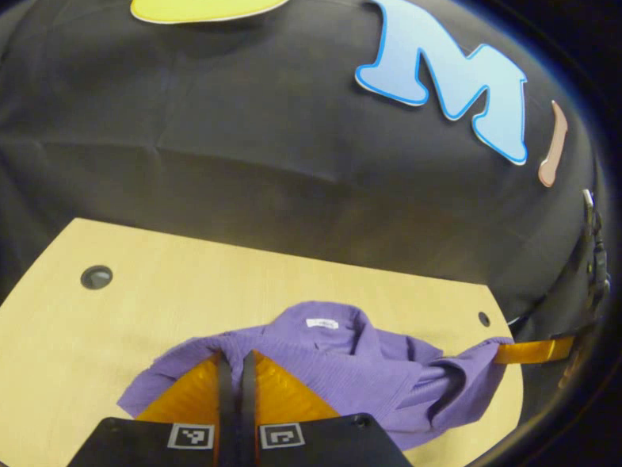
the surface at 61,252 depth value = 29.3 cm.
range to the pale wooden table near 63,337 = 18.6 cm.
further back: the black cloth wall near 220,131 or the surface at 330,225 = The surface at 330,225.
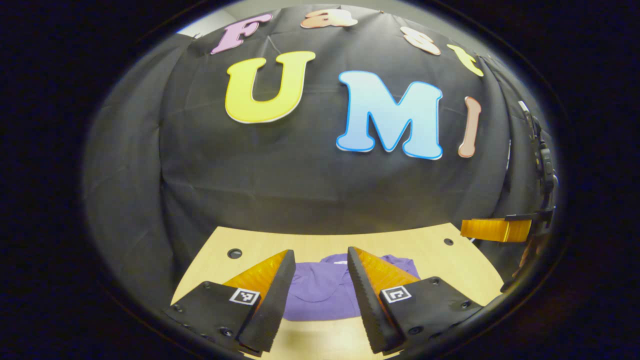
the surface at 316,173 depth value = 50.6 cm.
range to the bench near 310,245 = 55.9 cm.
further back: the surface at 318,99 or the surface at 303,217 = The surface at 303,217.
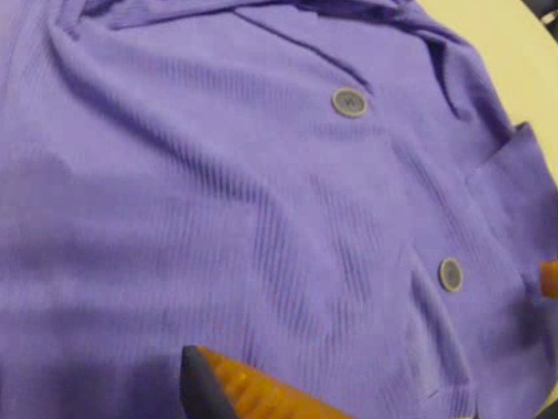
the purple buttoned shirt near 218,174 depth value = 20.4 cm.
range to the surface at 403,375 = 20.8 cm.
further back: the surface at 38,301 or the surface at 175,135 = The surface at 175,135.
